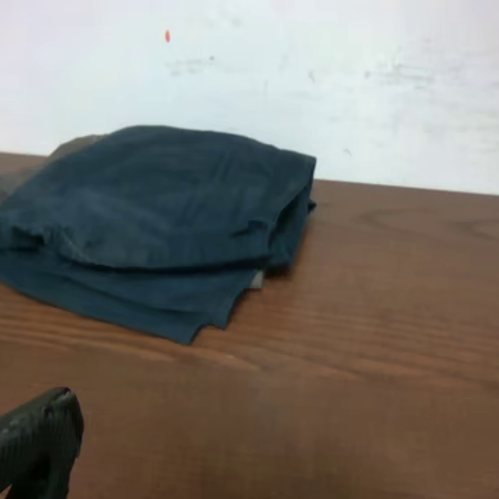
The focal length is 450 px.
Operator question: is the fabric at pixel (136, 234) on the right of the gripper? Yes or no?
No.
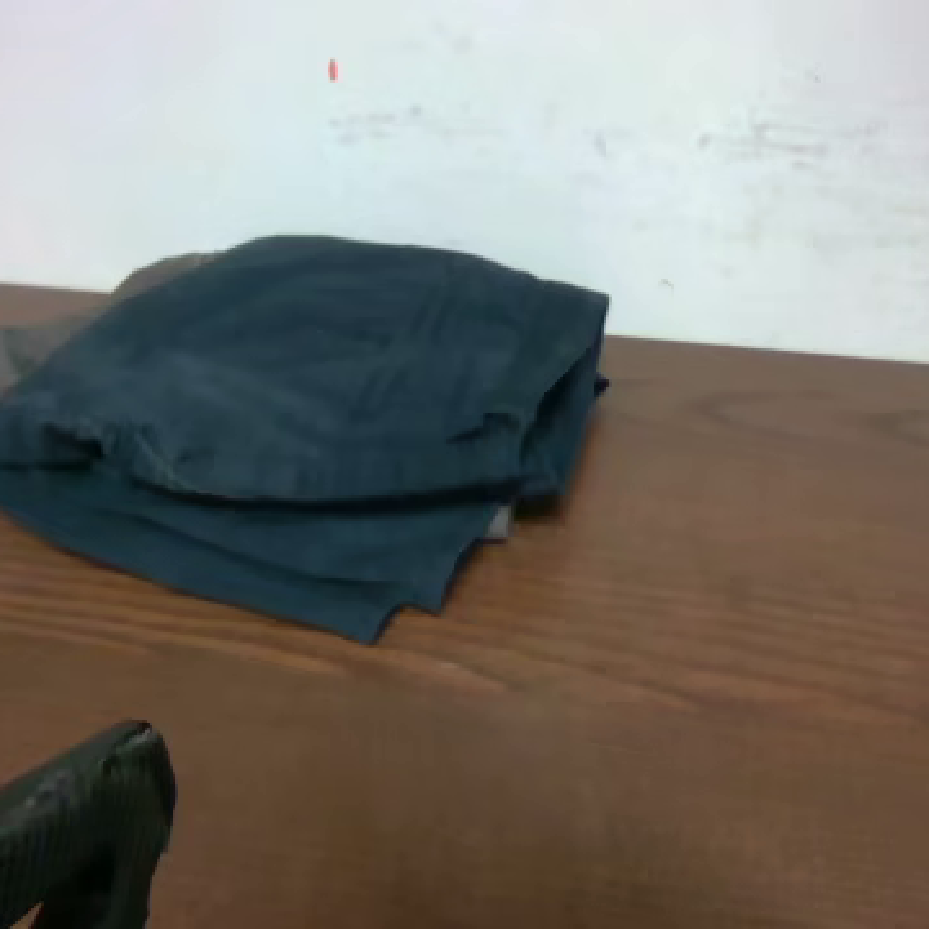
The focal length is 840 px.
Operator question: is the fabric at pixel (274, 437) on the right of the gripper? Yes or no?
No.
